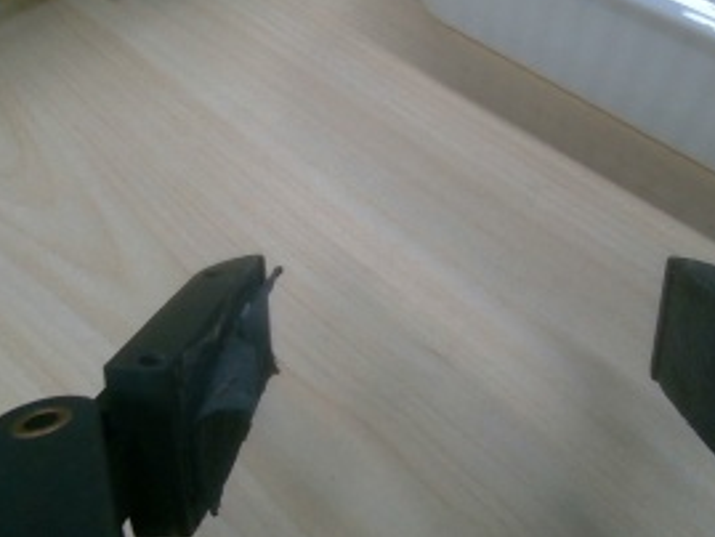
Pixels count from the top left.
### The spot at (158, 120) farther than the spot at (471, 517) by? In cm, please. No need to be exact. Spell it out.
five centimetres

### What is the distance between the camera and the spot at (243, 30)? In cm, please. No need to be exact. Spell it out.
seventeen centimetres

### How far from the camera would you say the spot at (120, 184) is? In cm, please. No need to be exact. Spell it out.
sixteen centimetres

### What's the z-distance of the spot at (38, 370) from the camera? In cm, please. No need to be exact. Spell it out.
fourteen centimetres

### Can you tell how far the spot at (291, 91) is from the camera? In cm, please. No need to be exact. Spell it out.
sixteen centimetres

